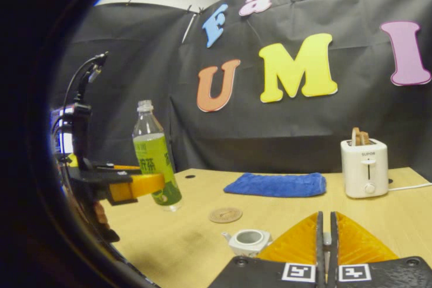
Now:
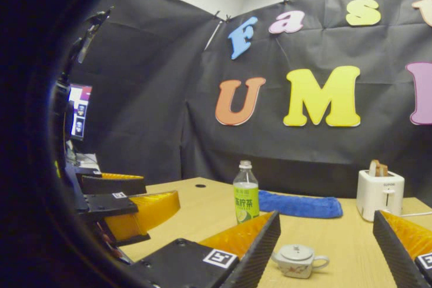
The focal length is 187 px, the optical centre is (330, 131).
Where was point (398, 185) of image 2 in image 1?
[379, 154]
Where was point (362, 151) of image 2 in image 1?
[344, 120]
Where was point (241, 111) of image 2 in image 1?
[220, 95]
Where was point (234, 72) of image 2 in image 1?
[210, 59]
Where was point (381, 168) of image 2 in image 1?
[361, 136]
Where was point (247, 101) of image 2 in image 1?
[224, 85]
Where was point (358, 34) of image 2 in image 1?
[328, 3]
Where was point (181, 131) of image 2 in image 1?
[169, 126]
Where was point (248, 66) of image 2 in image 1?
[222, 51]
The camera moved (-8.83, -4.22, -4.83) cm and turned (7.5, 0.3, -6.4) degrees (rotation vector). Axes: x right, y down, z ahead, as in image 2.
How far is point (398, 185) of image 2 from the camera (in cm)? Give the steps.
In image 1: (379, 154)
Lens distortion: too large to triangulate
Depth ≈ 52.5 cm
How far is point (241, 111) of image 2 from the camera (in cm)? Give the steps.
In image 1: (220, 95)
Lens distortion: too large to triangulate
Depth ≈ 92.9 cm
